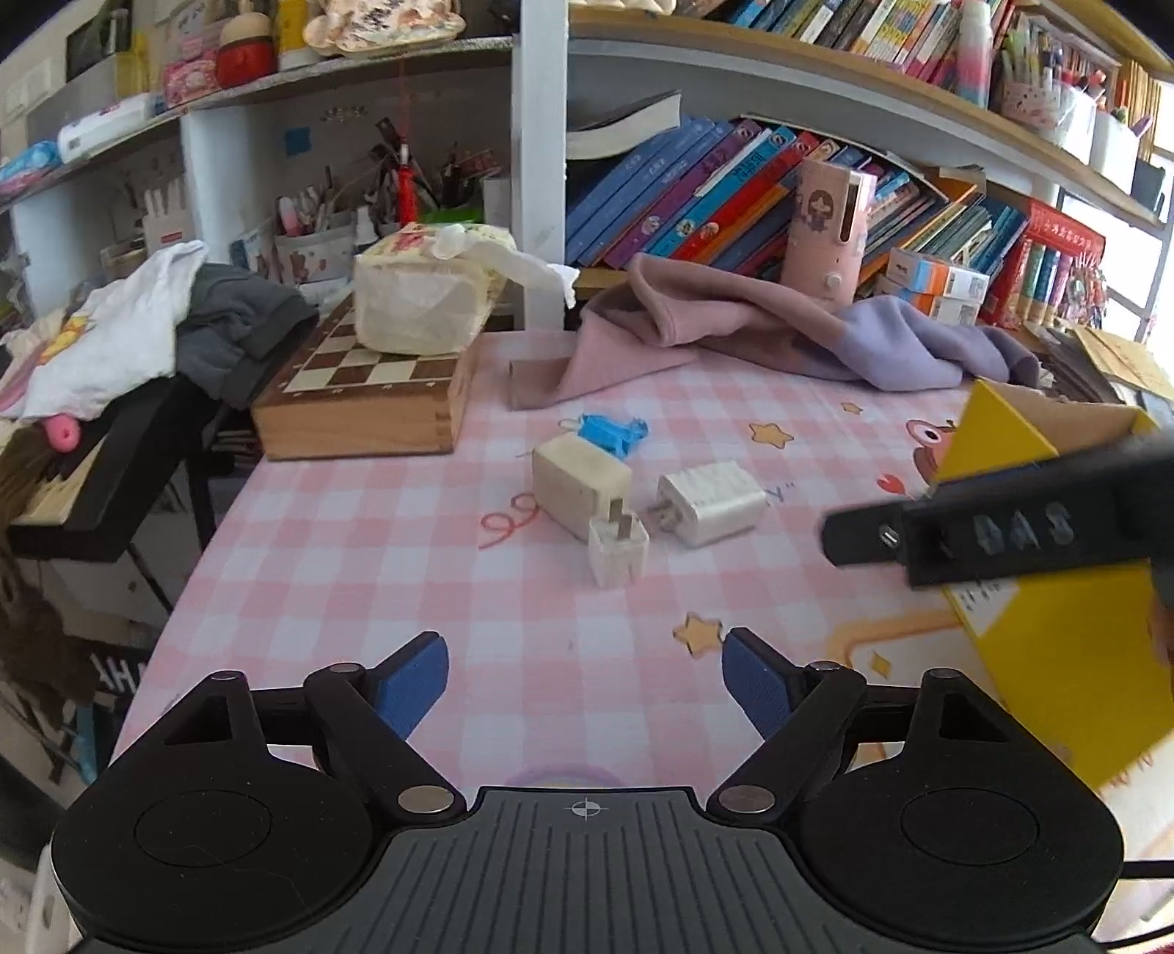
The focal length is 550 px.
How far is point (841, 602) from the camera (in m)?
0.28
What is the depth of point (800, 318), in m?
0.45
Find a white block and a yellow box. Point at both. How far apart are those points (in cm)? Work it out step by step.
White block: at (580, 478), depth: about 29.1 cm
Yellow box: at (1054, 617), depth: about 19.4 cm
Difference across the image: about 24.4 cm
Depth difference = 29.1 - 19.4 = 9.7 cm
Total distance = sqrt(difference across the image^2 + depth difference^2) = sqrt(24.4^2 + 9.7^2) = 26.3 cm
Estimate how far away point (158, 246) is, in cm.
51.1
